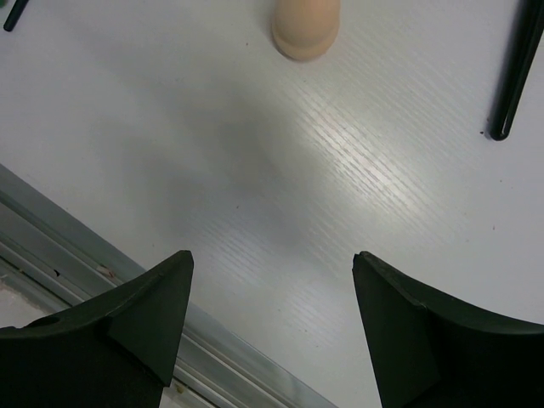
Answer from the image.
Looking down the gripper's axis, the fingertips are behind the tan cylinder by 10 centimeters.
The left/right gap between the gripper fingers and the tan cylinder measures 2 centimeters to the right.
